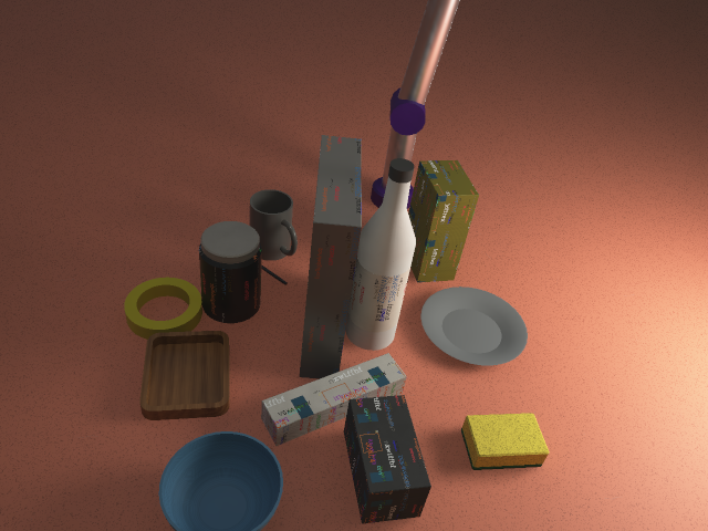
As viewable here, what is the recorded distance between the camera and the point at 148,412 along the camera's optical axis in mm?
793

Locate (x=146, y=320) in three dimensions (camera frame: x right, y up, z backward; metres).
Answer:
(-0.298, -0.079, -0.899)

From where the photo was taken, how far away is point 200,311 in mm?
936

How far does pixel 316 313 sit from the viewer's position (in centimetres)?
79.9

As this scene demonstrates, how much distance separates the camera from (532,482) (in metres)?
0.80

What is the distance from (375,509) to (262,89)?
1.12m

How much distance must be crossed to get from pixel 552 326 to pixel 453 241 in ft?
0.70

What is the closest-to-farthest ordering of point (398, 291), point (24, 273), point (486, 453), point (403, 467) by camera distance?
point (403, 467) → point (486, 453) → point (398, 291) → point (24, 273)

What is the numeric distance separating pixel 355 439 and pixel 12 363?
47.9cm

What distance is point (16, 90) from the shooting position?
4.583ft

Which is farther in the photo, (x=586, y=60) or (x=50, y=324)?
(x=586, y=60)

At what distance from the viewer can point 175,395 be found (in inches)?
32.81

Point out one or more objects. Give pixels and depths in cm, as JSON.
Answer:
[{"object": "sponge", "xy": [503, 441], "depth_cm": 80.1}, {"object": "jar", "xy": [230, 271], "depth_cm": 87.0}, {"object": "mug", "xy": [273, 224], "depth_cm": 101.3}, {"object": "box", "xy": [385, 459], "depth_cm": 72.0}]

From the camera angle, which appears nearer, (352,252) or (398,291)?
(352,252)

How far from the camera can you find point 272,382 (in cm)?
87.2

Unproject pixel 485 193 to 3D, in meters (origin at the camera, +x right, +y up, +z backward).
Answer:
(0.272, 0.150, -1.300)

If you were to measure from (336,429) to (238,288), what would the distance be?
0.24m

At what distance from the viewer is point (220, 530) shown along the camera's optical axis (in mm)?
703
